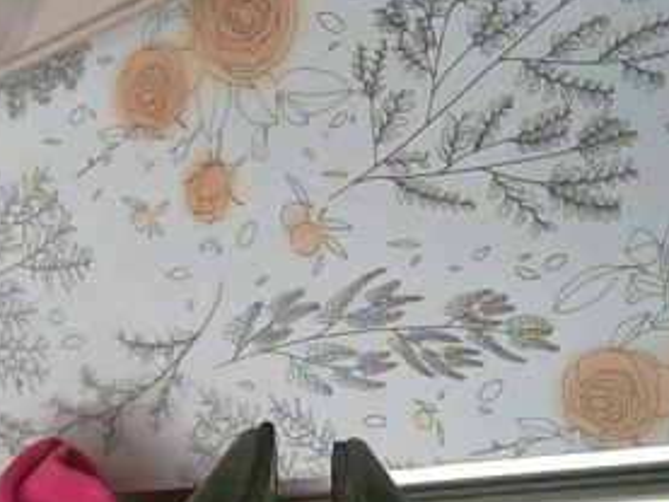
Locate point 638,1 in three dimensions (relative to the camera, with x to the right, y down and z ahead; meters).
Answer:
(0.078, -0.063, 0.250)

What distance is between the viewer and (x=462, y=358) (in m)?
0.28

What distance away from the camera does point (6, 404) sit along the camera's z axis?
36.8 cm

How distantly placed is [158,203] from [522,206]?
12.5 cm

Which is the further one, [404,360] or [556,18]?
[404,360]

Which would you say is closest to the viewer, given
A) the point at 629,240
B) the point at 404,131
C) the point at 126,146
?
the point at 629,240

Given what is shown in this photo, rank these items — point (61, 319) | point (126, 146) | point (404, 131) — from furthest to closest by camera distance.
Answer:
point (61, 319) > point (126, 146) > point (404, 131)

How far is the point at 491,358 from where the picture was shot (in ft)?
0.91

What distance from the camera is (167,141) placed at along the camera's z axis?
32.0cm

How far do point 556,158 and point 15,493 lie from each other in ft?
0.67

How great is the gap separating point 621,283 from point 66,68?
201mm

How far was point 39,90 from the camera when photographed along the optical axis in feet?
1.12

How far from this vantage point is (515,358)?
0.27 meters

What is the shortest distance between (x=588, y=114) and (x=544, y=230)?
0.03 metres

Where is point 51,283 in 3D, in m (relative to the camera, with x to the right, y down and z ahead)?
(-0.105, 0.012, 0.349)

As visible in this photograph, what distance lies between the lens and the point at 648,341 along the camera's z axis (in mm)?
257

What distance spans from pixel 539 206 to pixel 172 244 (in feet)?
0.41

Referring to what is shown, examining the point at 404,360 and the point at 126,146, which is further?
the point at 126,146

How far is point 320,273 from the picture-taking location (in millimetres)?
299

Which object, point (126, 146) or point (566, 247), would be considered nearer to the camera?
point (566, 247)

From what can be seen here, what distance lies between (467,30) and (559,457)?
0.407ft

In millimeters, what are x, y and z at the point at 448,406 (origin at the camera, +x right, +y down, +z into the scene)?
(34, 47, 285)

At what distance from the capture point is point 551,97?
263 millimetres
